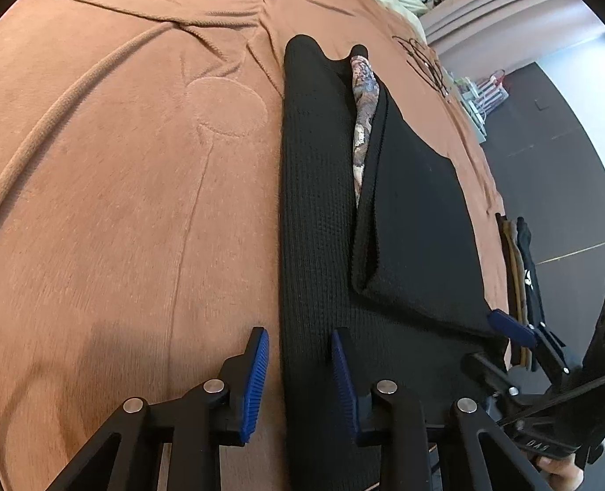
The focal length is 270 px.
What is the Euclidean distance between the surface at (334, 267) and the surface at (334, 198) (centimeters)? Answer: 4
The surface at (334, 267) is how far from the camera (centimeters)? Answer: 14
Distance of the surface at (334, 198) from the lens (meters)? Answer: 0.15
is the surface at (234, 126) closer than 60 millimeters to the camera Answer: No
